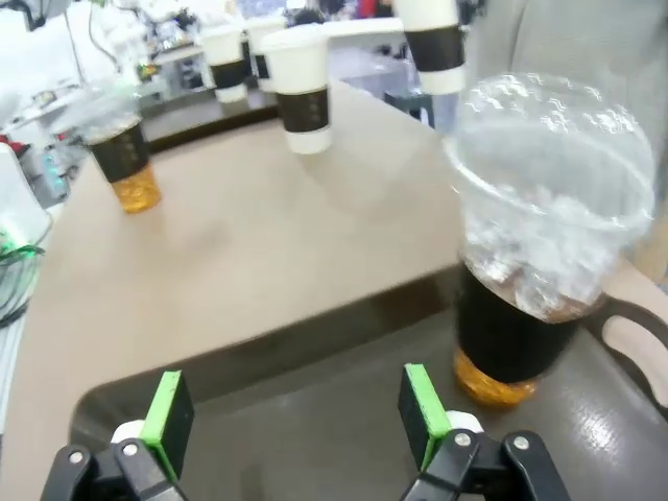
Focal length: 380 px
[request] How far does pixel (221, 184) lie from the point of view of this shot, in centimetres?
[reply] ~46.9 cm
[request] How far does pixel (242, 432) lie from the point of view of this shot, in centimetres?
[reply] ~21.3 cm
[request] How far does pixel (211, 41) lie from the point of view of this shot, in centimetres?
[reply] ~63.9 cm
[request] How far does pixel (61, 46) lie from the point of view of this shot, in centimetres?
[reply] ~166.4 cm
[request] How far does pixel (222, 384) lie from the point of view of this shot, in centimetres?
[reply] ~23.5 cm
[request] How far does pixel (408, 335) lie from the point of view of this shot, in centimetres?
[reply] ~26.1 cm
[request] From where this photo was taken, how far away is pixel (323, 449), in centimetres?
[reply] ~20.3 cm
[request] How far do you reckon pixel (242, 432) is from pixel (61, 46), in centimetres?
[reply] ~265.9 cm
